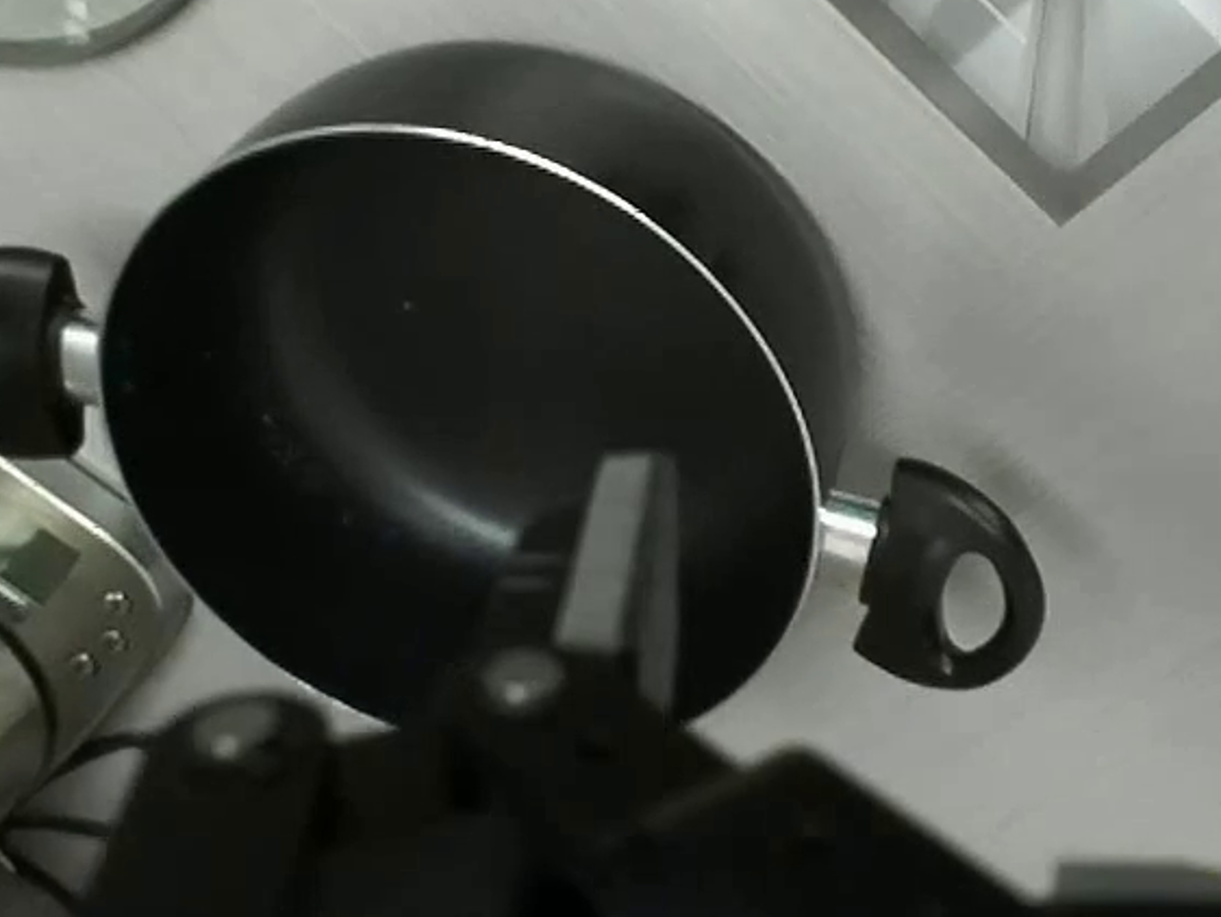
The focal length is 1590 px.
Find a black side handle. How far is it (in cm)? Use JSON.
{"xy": [941, 524], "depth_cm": 48.3}
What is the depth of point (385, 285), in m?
0.582
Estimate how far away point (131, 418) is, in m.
0.528
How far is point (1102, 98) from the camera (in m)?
0.648
